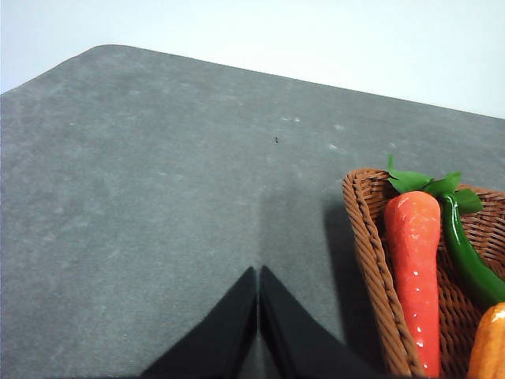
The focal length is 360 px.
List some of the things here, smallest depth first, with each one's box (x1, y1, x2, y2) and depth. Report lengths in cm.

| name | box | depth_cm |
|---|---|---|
| orange vegetable | [384, 191, 440, 377] | 26.6 |
| brown wicker basket | [342, 168, 505, 377] | 30.9 |

